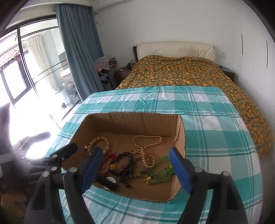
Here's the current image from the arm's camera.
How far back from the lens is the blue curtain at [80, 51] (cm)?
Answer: around 133.8 centimetres
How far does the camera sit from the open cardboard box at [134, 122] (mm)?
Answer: around 306 millimetres
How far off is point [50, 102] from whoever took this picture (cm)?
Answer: around 214.2 centimetres
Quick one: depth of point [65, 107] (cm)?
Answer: around 256.3 centimetres
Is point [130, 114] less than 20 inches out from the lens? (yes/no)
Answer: yes
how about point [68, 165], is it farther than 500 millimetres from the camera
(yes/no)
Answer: no
